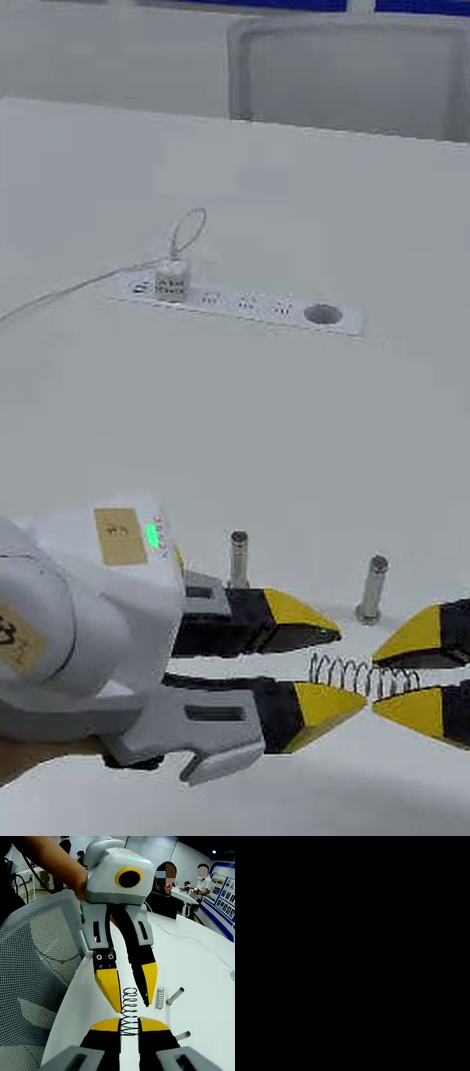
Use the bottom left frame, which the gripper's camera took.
How far is the pin at [175, 996] located from the surface at [112, 1028]? Reply in plain English.
The surface at [112, 1028] lies at a distance from the pin at [175, 996] of about 19.3 centimeters.

From where this photo was taken, how far away is the surface at [112, 1028]? Reply in plain English.
Measured from the camera, the surface at [112, 1028] is 7.9 centimeters away.

The surface at [60, 1038] to the surface at [228, 964], how far? Reply in plain English.
The Euclidean distance from the surface at [60, 1038] to the surface at [228, 964] measures 73.0 centimeters.

From the camera, how far is the pin at [175, 996]? Reply in plain English.
Seen from the camera, the pin at [175, 996] lies at a depth of 22.5 centimeters.

